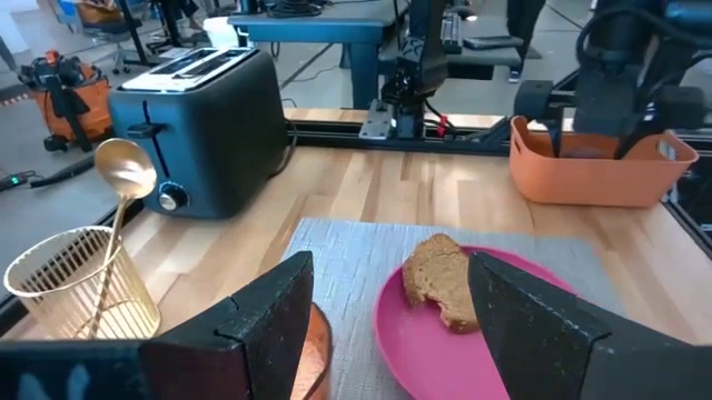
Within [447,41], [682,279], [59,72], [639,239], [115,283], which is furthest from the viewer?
[59,72]

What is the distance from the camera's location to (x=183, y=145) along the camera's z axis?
40.7cm

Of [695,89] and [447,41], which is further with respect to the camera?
[447,41]

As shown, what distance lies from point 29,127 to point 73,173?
3.487 feet

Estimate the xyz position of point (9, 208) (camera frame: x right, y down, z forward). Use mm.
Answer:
(-1918, 27, 1958)

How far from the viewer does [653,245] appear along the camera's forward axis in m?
0.427

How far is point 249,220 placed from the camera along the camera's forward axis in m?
0.484

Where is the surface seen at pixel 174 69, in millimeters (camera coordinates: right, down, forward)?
(-235, -171, 455)

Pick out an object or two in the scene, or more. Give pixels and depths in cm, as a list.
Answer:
- gold spoon (122, 172): 28.7 cm

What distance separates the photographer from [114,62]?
3508 mm

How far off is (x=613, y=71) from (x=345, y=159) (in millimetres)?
380

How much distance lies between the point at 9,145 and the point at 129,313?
3.256 metres

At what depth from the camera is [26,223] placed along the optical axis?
72.30 inches

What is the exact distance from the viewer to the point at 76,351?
0.114ft

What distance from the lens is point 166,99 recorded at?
0.386 meters

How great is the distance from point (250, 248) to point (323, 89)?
2.910 metres

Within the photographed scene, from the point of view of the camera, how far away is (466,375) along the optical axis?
0.300 m

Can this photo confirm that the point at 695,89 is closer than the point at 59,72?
Yes
